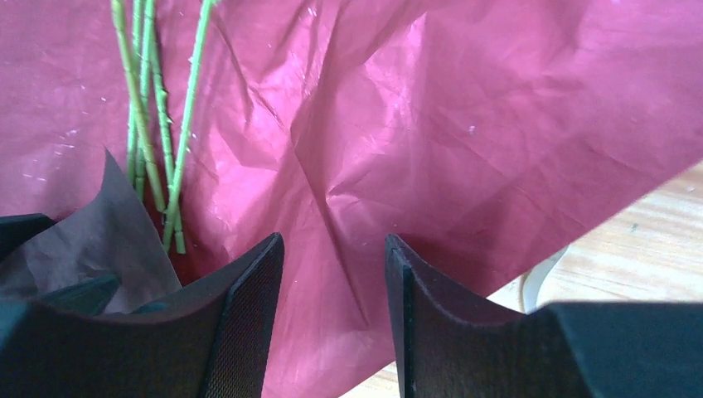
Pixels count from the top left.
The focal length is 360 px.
Find the depth of the spot at pixel [224, 303]. Tell me briefly. -> Roughly 79 millimeters from the viewpoint.
So which is further, the spot at pixel [118, 182] or the spot at pixel [482, 244]? Answer in a sentence. -> The spot at pixel [118, 182] is the farther one.
Depth to the spot at pixel [695, 245], please. Tell me briefly. -> Close to 171 millimeters.
Can you estimate how far the spot at pixel [118, 182] is from the spot at pixel [482, 244]? Tell me briefly. -> 229 millimeters
What's the z-distance of the spot at pixel [564, 288] from the camera? Answer in a sentence. -> The depth is 185 millimeters.
Camera-to-spot at pixel [535, 223] range? Tell me briefly. -> Looks like 186 millimeters.
Tell me the distance from the camera to the spot at pixel [606, 298]. Tell me briefly. -> Around 180 millimeters.
